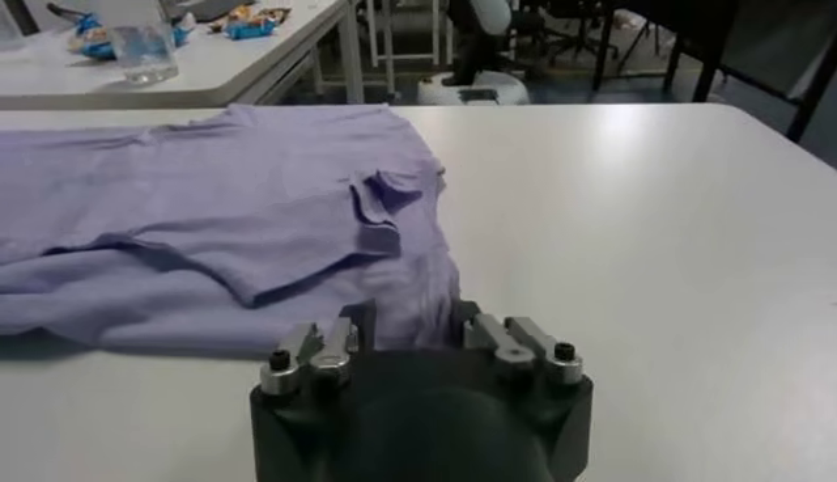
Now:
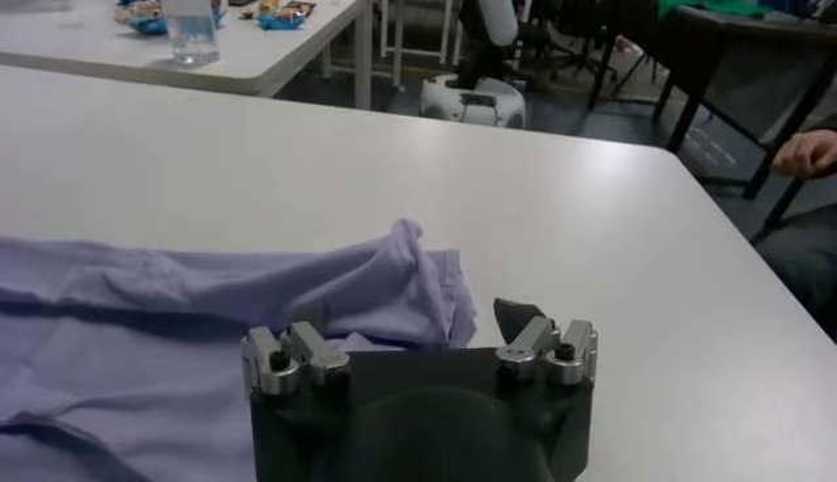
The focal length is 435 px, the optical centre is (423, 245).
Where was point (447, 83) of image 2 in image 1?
[444, 81]
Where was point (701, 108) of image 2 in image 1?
[718, 72]
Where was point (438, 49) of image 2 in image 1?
[430, 50]
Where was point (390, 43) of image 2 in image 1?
[380, 52]
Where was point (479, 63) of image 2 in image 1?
[474, 57]
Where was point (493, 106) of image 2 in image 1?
[495, 99]
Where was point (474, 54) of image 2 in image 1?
[467, 49]
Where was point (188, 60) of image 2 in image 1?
[143, 80]
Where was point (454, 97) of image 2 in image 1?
[452, 95]
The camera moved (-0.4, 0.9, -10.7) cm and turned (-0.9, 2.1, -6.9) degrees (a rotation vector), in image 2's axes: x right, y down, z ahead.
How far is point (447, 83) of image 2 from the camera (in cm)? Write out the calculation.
Match in image 1: (444, 81)
Lens distortion: small
With the camera's turn undone = (444, 81) rotated by (0.9, -2.1, 6.9) degrees = (448, 76)
Parallax in y = 76 - 83 = -7 px, too small to triangulate
Depth ≈ 234.1 cm
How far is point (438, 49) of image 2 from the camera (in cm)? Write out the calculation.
Match in image 1: (430, 50)
Lens distortion: small
With the camera's turn undone = (430, 50) rotated by (0.9, -2.1, 6.9) degrees = (438, 43)
Parallax in y = 43 - 49 = -6 px, too small to triangulate
Depth ≈ 369.1 cm
